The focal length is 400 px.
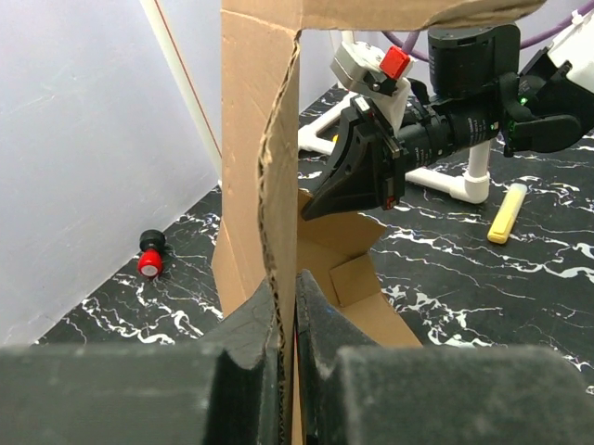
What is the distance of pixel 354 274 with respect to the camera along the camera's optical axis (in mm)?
481

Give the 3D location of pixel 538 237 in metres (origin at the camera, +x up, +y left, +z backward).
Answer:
(-0.020, -0.315, -0.518)

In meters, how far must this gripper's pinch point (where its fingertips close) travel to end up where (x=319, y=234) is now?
0.299

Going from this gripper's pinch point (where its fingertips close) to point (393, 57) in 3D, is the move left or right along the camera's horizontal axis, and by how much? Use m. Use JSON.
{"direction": "right", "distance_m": 0.074}

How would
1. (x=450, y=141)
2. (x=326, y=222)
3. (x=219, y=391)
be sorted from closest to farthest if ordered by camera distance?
(x=219, y=391), (x=450, y=141), (x=326, y=222)

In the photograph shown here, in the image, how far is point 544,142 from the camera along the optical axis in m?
0.357

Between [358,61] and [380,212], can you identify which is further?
[380,212]

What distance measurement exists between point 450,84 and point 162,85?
48.7 cm

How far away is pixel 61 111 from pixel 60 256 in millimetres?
212

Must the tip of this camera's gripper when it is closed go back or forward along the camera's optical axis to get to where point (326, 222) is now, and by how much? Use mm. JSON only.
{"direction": "forward", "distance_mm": 290}

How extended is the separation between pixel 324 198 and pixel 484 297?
23.6 centimetres

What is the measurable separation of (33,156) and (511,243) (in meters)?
0.651

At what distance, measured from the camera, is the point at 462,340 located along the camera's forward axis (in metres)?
0.439

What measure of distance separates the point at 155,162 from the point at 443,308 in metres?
0.510

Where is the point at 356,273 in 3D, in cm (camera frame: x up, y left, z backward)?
(-6.2, -7.2, -48.3)

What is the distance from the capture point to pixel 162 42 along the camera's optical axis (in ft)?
1.773

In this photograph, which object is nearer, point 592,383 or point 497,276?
point 592,383

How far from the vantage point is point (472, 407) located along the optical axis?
30 millimetres

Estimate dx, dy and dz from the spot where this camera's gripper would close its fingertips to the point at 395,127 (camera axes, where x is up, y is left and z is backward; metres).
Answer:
(0.100, -0.086, -0.193)

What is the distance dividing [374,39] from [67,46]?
61.6 centimetres

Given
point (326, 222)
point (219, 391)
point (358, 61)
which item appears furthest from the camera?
point (326, 222)

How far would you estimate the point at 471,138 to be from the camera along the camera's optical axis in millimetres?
378

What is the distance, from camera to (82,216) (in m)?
0.613

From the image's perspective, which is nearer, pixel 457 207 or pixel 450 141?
pixel 450 141

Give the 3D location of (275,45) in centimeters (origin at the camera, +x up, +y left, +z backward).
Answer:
(4.8, 0.6, -11.0)

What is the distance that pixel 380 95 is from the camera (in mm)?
323

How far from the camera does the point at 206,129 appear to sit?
63.3cm
